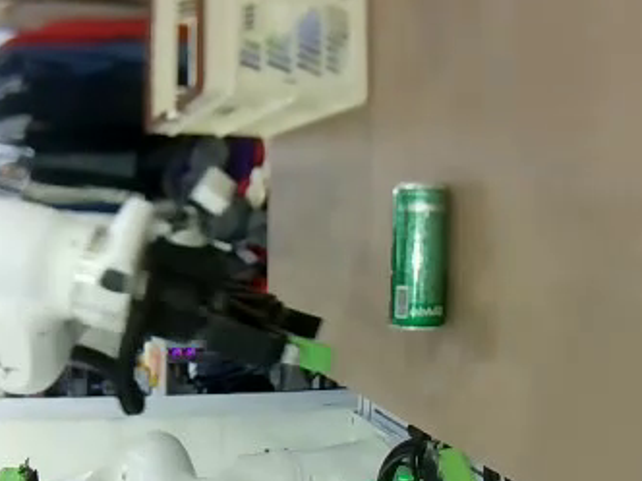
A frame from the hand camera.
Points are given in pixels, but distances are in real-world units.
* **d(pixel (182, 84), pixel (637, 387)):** 0.778 m
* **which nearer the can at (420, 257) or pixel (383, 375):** The can at (420, 257)
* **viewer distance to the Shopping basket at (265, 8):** 0.736 m
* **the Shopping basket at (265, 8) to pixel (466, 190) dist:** 0.302 m
